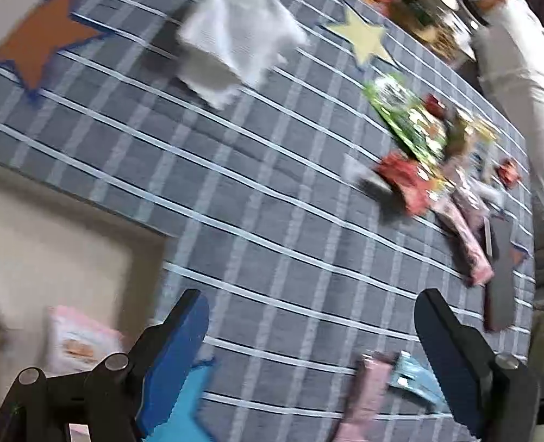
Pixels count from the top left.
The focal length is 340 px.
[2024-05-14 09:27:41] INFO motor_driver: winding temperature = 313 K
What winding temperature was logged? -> The logged winding temperature was 313 K.
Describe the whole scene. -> A dark surface with a white grid pattern and some stars has a crumpled white item near the top and a cluster of colourful small packets and other items on the right. A beige open box with a pale pink item inside sits at the lower left. Two dark gripper fingers reach in from the bottom edge.
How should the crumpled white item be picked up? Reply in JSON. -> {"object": "crumpled white item", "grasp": "pinch a raised fold from above", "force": "gentle", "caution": "avoid catching the surface underneath"}
Estimate how far point <540, 261> lies from point <264, 87> in the physical scene. Give it in centimeters. Just the number. -> 112
Can you tell how far point <496, 161> is from the camera? Give it in centimeters. Just the number. -> 45
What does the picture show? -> It shows a robot gripper over a dark checked surface with an open box and scattered small items.
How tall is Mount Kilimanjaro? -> About 5,895 metres
how far is it the crumpled white cloth near <238, 38> to point <370, 416>
Give it in centimeters. Just the number. -> 35
